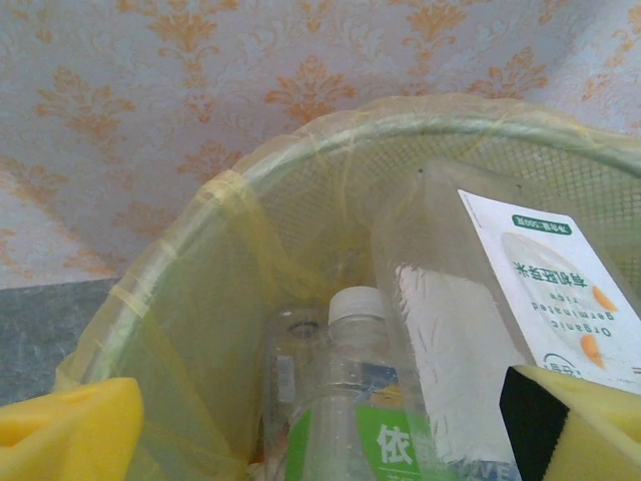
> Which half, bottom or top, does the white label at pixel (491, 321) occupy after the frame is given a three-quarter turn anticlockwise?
Bottom
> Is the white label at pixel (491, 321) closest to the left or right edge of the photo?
Right
